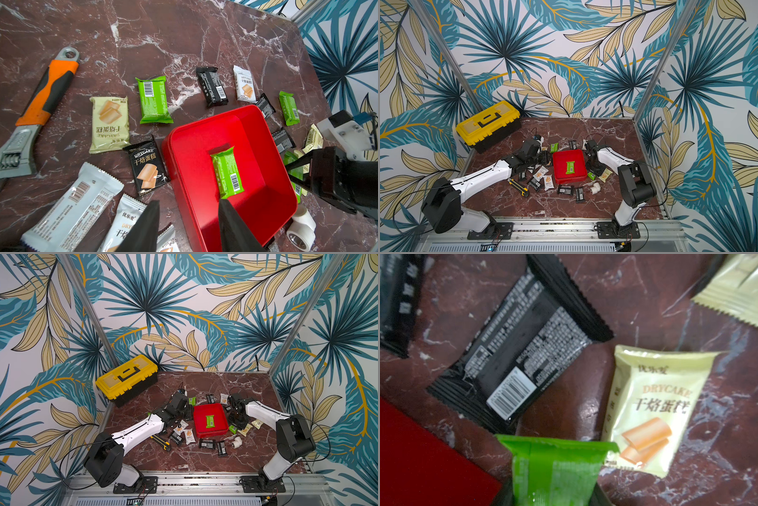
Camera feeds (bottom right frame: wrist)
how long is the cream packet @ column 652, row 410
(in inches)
3
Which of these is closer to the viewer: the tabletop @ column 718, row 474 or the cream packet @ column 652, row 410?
cream packet
